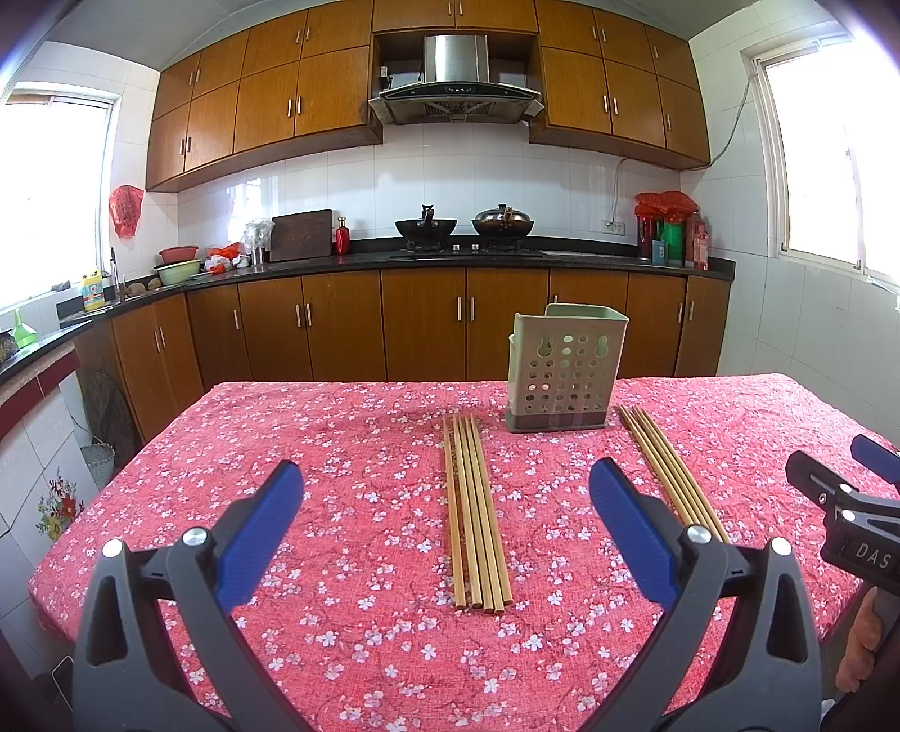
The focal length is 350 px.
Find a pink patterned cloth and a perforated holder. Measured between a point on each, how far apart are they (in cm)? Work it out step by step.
Pink patterned cloth: pixel (351, 621), depth ~ 17.6 cm
Perforated holder: pixel (563, 352), depth ~ 37.0 cm
Gap in the image plane ~ 26.5 cm
Depth gap = 37.0 - 17.6 = 19.4 cm
Distance = sqrt(gap in the image plane**2 + depth gap**2) = sqrt(26.5**2 + 19.4**2) = 32.8 cm
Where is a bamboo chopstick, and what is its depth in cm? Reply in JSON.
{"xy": [479, 453], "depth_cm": 36.0}
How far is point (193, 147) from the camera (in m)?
1.361
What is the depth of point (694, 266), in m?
1.570
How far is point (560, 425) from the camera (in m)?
0.406
